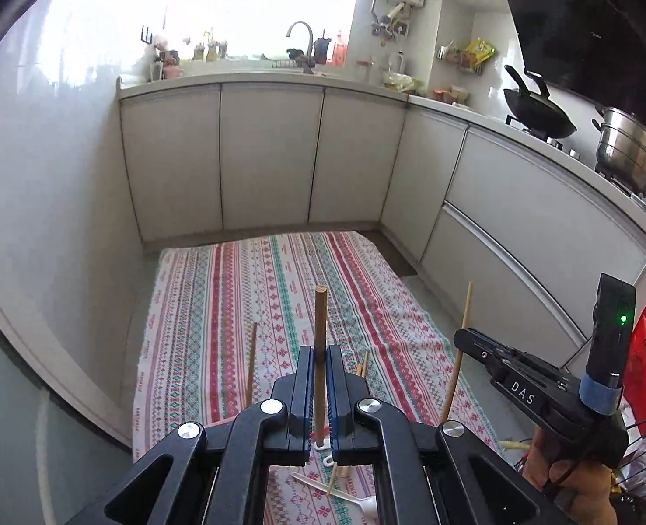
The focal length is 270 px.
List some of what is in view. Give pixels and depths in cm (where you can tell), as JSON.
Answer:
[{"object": "patterned cloth", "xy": [241, 327], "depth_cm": 49.5}, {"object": "wok", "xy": [538, 113]}, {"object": "steel pot", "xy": [626, 152]}, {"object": "sink tap", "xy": [310, 44]}, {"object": "wooden chopstick", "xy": [319, 323]}]

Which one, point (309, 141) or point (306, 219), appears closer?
point (309, 141)

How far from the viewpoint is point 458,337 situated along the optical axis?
215mm

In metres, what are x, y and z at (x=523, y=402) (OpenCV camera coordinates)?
(0.122, 0.081, 0.111)

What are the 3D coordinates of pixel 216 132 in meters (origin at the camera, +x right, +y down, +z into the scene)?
(-0.404, -0.509, 0.896)

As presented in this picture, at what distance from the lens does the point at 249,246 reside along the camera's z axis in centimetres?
70.3

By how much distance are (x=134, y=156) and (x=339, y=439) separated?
3.810 feet

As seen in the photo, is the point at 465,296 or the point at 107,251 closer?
the point at 107,251

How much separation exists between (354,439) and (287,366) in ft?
1.32

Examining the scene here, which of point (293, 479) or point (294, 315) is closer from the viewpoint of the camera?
point (293, 479)

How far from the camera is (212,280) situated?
0.58 m

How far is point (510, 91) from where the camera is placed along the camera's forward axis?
67.8 cm

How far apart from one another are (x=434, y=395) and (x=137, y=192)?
1.22 meters

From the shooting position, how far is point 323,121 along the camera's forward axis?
100.9cm

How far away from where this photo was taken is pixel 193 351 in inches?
16.96

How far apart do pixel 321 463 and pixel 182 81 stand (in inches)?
45.22

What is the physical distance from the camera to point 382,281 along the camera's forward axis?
2.166 ft

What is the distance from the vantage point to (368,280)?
25.77 inches
